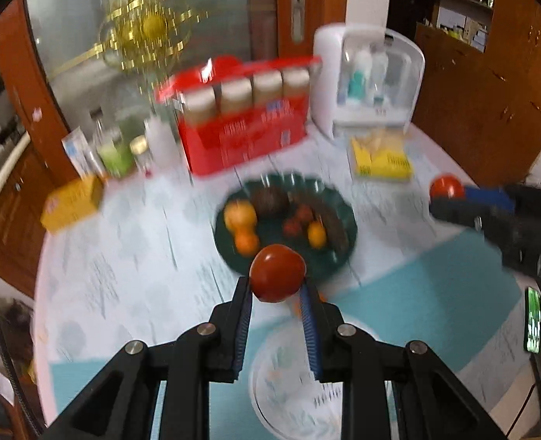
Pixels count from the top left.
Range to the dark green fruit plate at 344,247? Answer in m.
about 0.36 m

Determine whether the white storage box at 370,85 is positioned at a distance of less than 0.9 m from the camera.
yes

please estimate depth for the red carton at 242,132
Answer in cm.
about 44 cm

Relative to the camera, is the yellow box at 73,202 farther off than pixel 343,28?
yes

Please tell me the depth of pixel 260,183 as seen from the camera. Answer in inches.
about 18 in

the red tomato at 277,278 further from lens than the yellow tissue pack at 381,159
no

